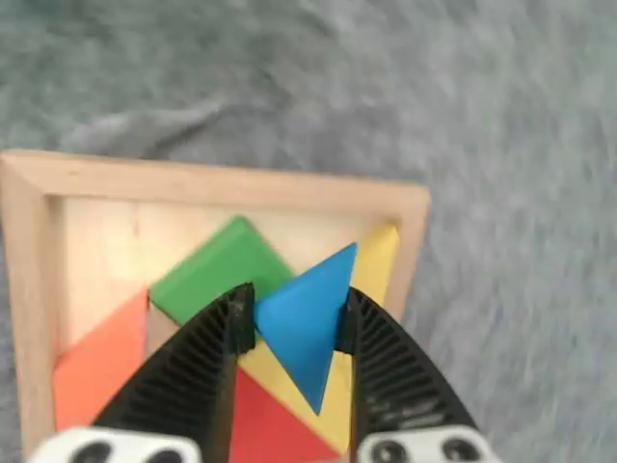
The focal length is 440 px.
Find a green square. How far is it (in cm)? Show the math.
Pixel: (217, 271)
Edge pixels: (174, 322), (267, 243)
Span in pixels = √((267 - 174)² + (322 - 243)²) = 122 px
Physical span ≈ 3.8 cm
Depth = focal length · physical span / span in pixels = 440 · 3.8 / 122 = 13.7 cm
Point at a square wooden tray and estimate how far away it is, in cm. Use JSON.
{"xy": [24, 242], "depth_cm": 12.2}
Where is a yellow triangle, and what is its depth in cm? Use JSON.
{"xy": [381, 256], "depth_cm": 15.9}
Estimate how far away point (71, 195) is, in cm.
12.2
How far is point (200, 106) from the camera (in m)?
0.128
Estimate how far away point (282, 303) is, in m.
0.117
